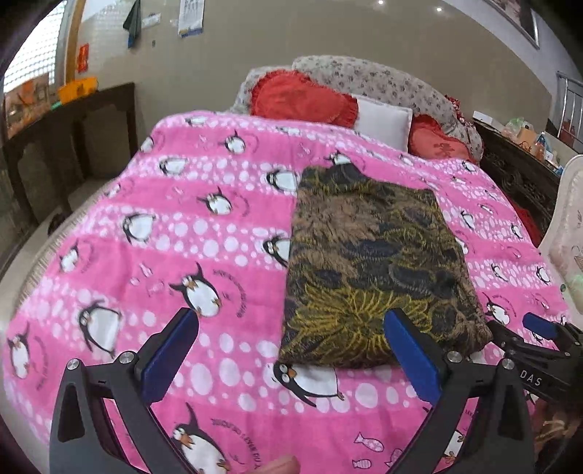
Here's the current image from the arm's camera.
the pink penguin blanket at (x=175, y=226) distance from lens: 10 inches
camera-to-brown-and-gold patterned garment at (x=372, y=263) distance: 9 inches
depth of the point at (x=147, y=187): 11 inches
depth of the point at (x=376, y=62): 36 inches
